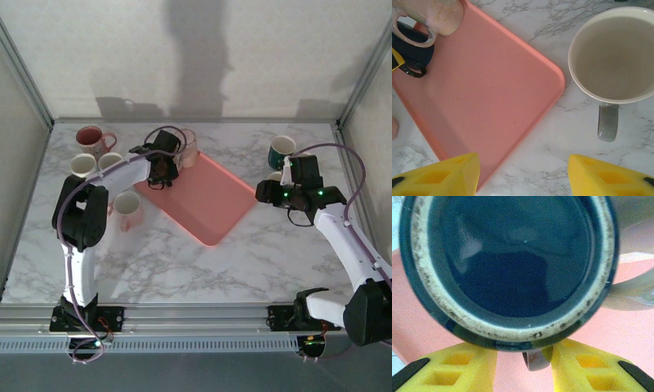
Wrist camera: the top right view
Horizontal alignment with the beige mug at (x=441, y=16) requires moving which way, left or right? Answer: Left, I think.
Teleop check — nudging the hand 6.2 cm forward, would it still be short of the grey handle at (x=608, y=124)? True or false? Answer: False
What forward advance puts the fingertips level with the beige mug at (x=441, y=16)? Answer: 27.1 cm from the fingertips.
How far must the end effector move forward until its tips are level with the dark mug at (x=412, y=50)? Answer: That'd be 26.4 cm.
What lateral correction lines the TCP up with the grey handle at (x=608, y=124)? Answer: Best guess: 7.3 cm right.
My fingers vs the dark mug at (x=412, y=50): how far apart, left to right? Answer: Something like 22.8 cm left.
